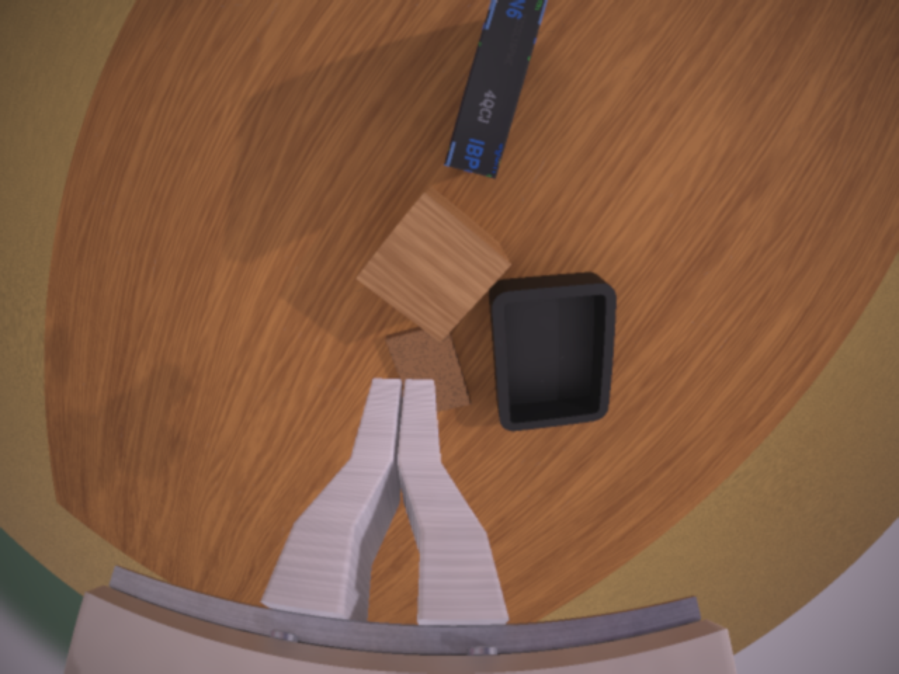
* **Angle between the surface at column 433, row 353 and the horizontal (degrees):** 0
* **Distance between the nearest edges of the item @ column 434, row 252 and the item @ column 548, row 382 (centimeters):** 1.4
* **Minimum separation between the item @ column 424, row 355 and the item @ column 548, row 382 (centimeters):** 1.7
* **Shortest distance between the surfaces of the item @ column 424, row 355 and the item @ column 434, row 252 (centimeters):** 0.9
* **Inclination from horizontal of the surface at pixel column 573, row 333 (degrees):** 0
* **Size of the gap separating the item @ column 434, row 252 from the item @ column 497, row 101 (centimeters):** 1.6
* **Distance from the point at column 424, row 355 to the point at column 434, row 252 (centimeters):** 8.8
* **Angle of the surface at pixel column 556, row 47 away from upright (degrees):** 90
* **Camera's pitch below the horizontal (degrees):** 66
